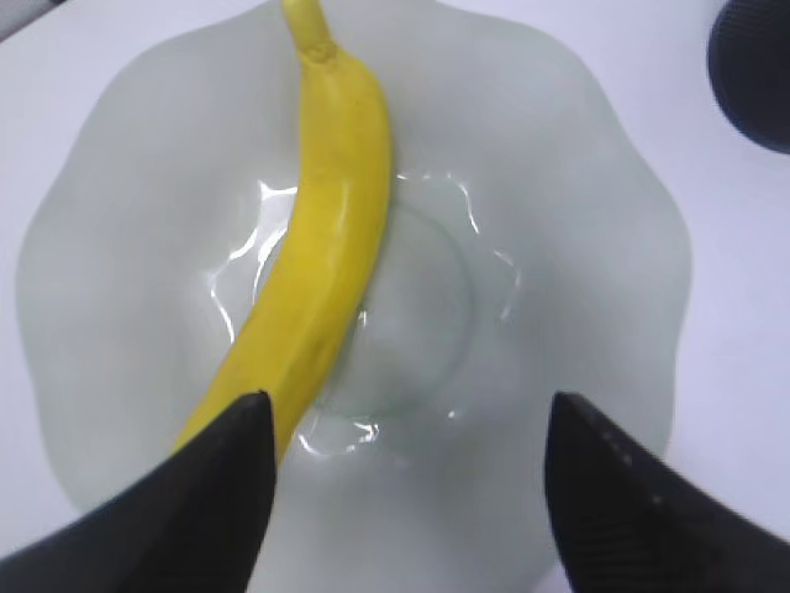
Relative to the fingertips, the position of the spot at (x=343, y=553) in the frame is lower.
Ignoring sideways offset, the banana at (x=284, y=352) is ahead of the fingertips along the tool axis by 7.8 centimeters.
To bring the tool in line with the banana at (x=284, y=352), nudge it left.
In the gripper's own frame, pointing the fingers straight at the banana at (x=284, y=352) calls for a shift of 4.0 centimeters left and 2.1 centimeters down.
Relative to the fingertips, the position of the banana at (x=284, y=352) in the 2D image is higher.
